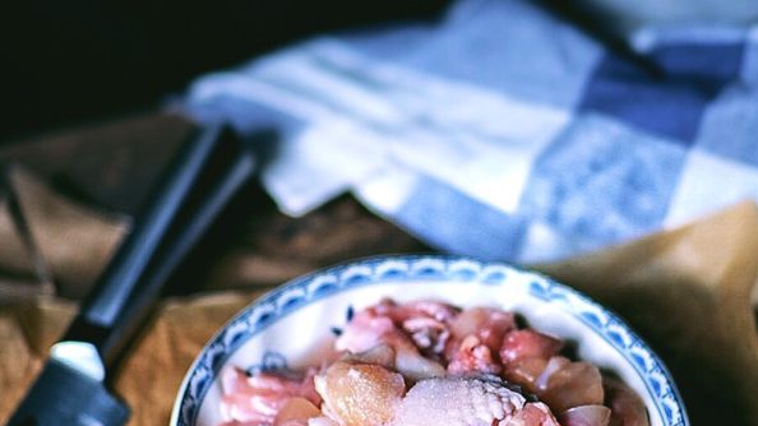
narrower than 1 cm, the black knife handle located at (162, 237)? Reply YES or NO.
NO
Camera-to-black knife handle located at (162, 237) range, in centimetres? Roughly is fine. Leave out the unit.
72
